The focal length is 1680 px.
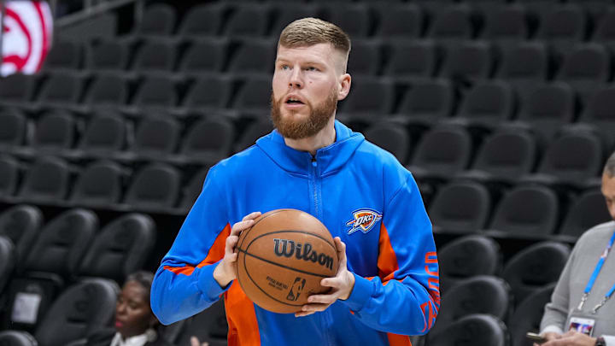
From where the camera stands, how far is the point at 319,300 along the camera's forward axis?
353 centimetres

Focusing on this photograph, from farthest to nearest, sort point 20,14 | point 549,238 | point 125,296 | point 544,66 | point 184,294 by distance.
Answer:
point 20,14 > point 544,66 > point 549,238 > point 125,296 > point 184,294

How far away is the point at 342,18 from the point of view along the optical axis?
1937 centimetres

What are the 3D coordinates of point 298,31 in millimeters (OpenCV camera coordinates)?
(-21, -338, 3996)

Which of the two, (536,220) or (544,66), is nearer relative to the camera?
(536,220)

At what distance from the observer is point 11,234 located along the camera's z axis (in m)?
12.0

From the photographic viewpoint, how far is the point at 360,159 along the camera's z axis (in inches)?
166

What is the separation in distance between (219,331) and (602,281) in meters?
3.22

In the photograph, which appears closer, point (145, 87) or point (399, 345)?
point (399, 345)

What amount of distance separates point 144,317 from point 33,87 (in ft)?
33.8

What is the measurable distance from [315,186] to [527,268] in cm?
565

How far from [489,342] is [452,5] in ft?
37.8

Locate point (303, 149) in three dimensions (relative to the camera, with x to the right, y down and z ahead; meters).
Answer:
(-0.01, -0.06, 4.18)

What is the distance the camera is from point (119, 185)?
1377 cm

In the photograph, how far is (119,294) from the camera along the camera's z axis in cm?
883

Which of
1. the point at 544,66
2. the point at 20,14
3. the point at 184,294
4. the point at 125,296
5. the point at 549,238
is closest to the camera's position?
the point at 184,294

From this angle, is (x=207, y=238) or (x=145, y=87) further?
(x=145, y=87)

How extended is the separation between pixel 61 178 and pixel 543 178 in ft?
13.7

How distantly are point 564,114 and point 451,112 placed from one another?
5.10 feet

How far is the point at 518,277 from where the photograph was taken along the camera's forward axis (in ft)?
31.7

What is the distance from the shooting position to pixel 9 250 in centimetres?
1079

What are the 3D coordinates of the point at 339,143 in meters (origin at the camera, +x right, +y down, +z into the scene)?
(0.08, -0.08, 4.23)

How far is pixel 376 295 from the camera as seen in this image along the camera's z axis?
376 cm
